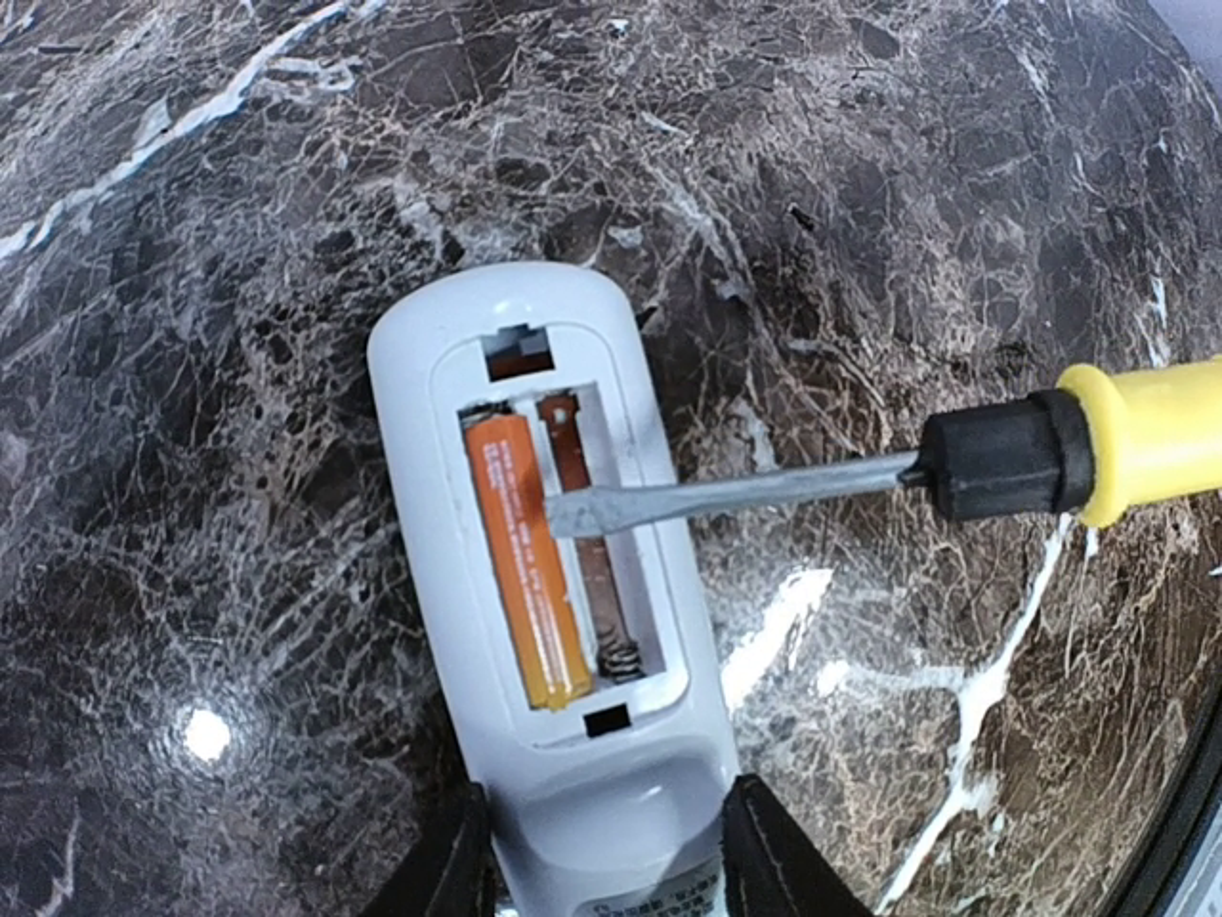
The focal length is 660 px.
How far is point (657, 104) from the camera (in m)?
0.131
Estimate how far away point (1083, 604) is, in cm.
13.9
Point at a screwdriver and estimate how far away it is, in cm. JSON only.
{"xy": [1100, 444], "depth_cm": 6.0}
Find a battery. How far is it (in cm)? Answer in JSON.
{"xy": [527, 568], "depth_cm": 9.3}
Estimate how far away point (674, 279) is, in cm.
12.5
